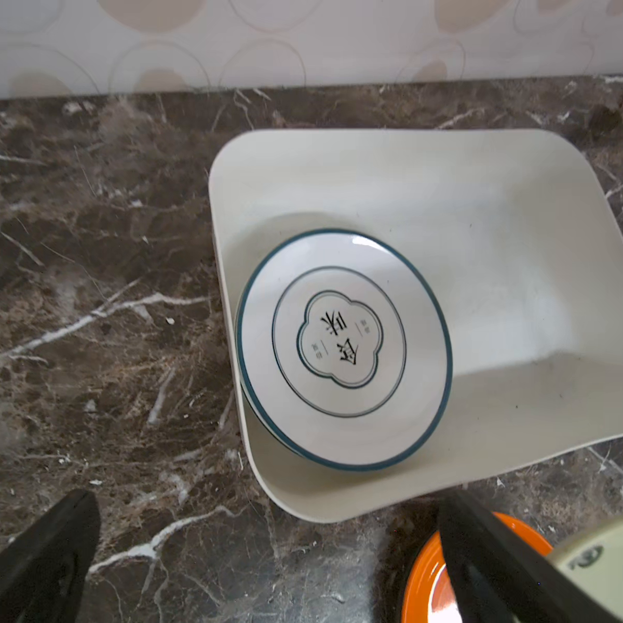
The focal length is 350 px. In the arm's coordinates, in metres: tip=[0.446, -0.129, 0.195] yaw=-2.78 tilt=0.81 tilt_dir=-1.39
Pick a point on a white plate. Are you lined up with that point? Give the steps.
White plate: pixel (343, 351)
Going straight down, the gripper lands at: (219, 466)
Error right in the picture ≈ 0.093 m
Error up in the picture ≈ 0.079 m
Picture right, in the arm's axes = (cos(yaw), sin(yaw)) = (cos(-2.78), sin(-2.78)) = (-0.935, -0.354)
Picture up, in the arm's axes = (-sin(yaw), cos(yaw)) = (0.354, -0.935)
Move = error right * picture right + error up * picture up = 0.093 * (-0.935, -0.354) + 0.079 * (0.354, -0.935) = (-0.059, -0.107) m
Target = tip + move = (0.446, -0.129) + (-0.059, -0.107) = (0.387, -0.236) m
Distance to move = sqrt((-0.059)^2 + (-0.107)^2) = 0.122 m
Lined up (within 0.02 m)? 0.122 >= 0.02, so no
